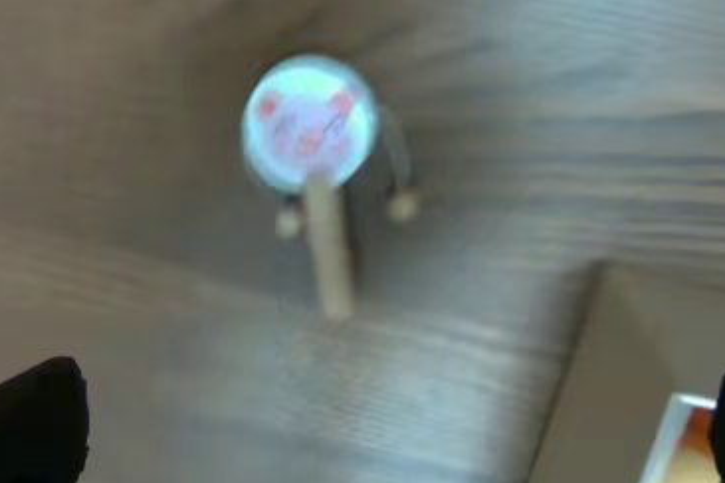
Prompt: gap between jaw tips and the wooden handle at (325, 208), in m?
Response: 0.170 m

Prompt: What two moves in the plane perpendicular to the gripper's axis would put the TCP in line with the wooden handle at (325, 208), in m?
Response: left: 0.033 m; down: 0.059 m

